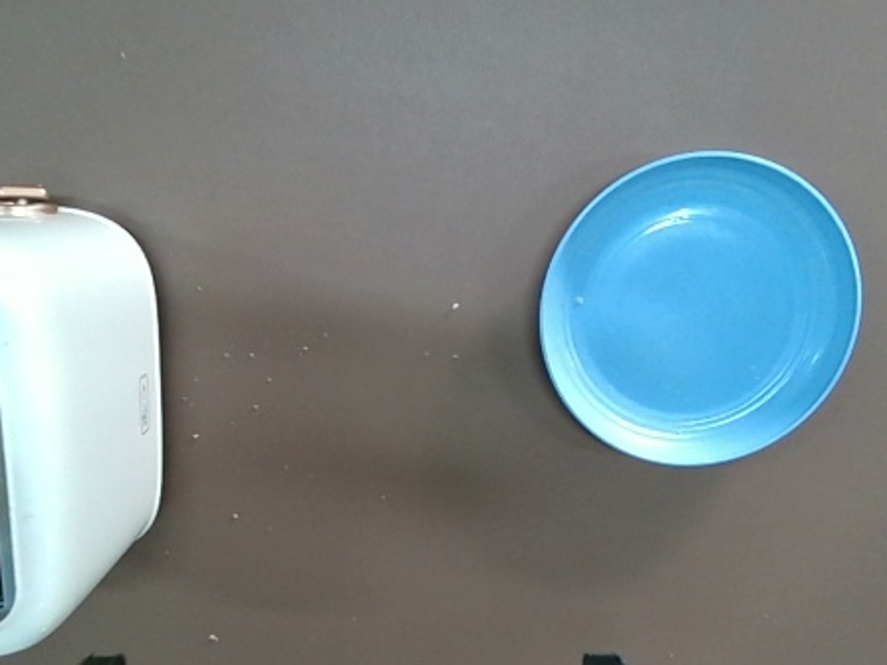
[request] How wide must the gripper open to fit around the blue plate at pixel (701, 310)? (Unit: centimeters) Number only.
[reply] 19.9
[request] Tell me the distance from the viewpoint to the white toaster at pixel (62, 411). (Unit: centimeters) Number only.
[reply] 37.4
